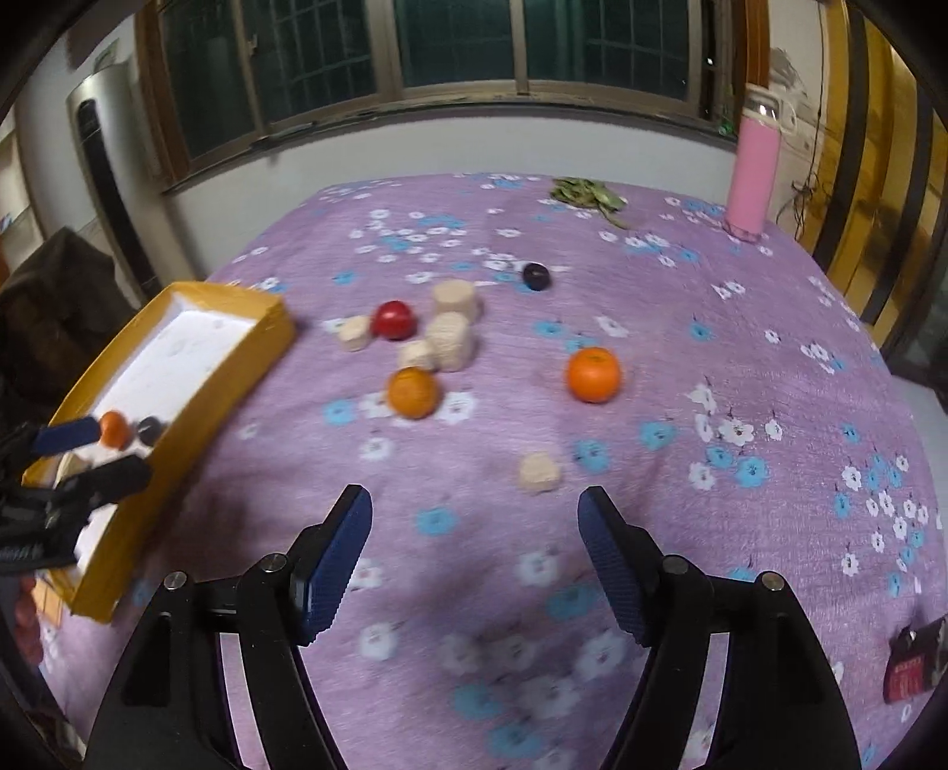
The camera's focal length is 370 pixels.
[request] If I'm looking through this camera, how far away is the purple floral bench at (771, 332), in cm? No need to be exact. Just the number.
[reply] 25
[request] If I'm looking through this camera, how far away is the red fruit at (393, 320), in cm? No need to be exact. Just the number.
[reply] 26
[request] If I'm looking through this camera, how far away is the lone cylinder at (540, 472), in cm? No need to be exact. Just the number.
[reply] 18
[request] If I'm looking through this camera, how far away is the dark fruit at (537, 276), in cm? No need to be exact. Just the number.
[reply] 29
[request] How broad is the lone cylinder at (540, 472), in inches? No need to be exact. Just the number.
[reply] 1
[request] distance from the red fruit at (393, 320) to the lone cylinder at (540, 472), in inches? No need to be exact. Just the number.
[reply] 6
